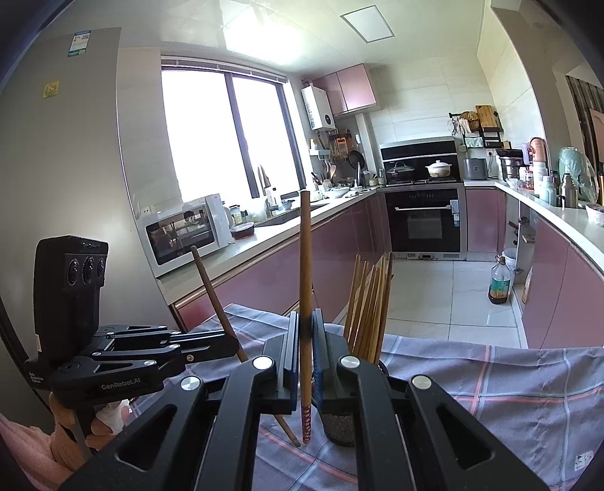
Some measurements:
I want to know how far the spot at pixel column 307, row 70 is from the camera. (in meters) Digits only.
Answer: 1.964
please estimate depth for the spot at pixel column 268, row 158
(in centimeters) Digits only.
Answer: 202.8
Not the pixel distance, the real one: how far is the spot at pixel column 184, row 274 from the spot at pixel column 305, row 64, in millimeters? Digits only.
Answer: 2432
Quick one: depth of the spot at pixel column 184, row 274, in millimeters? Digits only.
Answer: 775
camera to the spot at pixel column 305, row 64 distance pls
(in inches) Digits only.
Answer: 71.1
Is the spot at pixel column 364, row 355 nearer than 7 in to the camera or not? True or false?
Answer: False.
